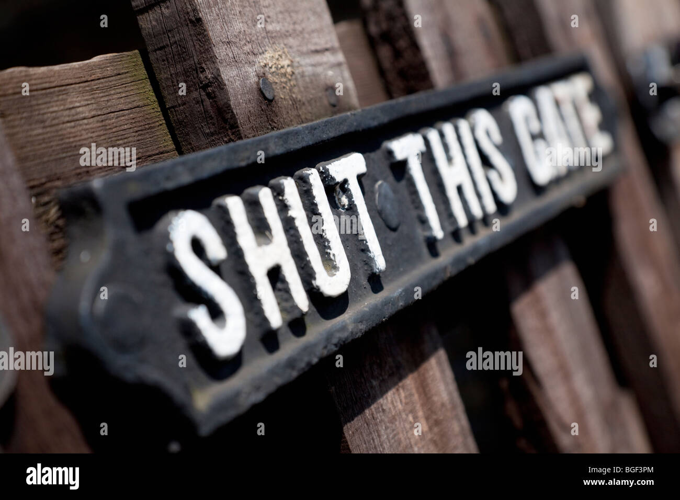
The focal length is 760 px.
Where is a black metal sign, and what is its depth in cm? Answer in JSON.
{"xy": [317, 233], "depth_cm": 21.1}
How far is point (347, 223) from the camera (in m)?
0.22
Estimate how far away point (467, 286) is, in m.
0.30
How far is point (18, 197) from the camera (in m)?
0.18
